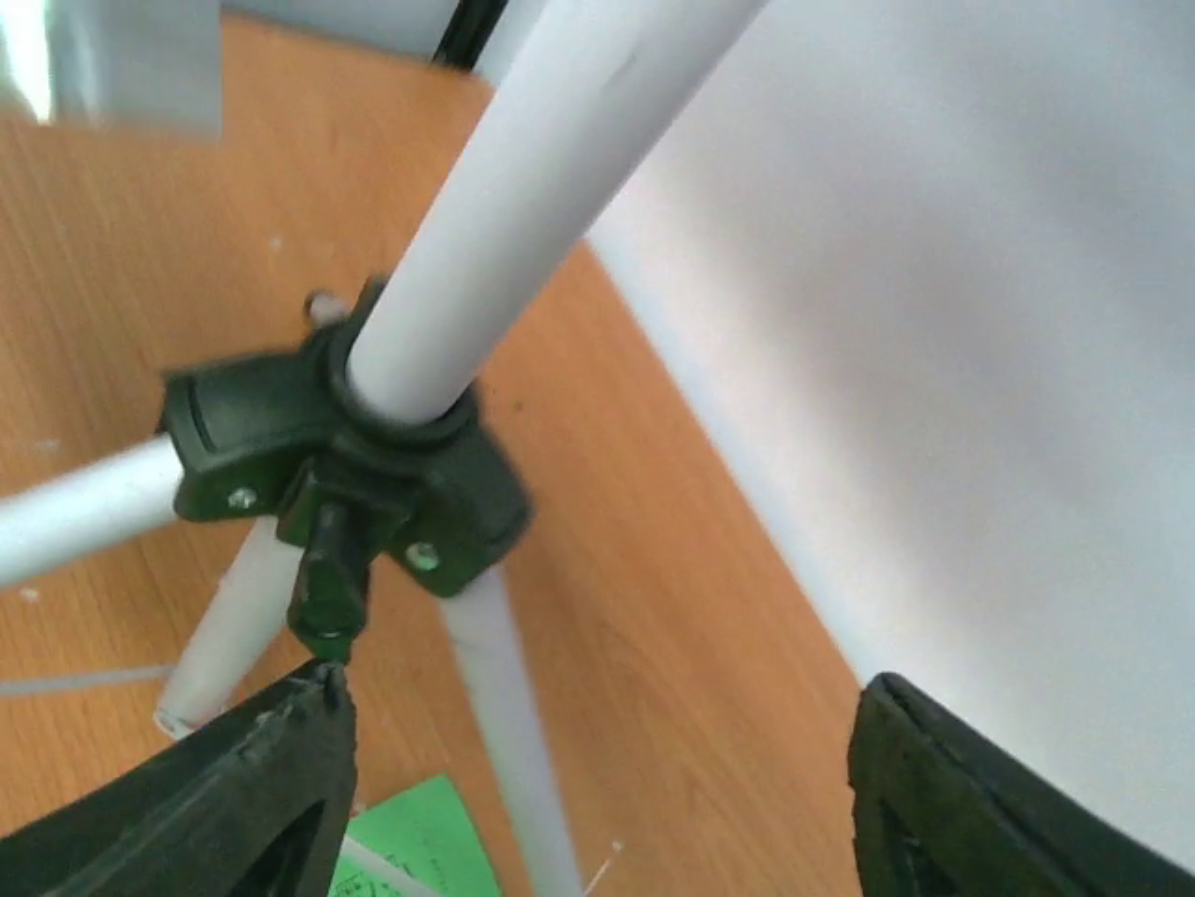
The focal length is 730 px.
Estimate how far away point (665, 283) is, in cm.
61.6
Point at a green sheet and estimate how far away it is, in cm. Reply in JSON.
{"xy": [421, 830], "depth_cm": 30.6}
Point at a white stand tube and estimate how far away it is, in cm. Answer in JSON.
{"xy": [604, 73], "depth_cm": 7.8}
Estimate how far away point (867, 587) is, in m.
0.534
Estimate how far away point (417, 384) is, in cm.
11.2
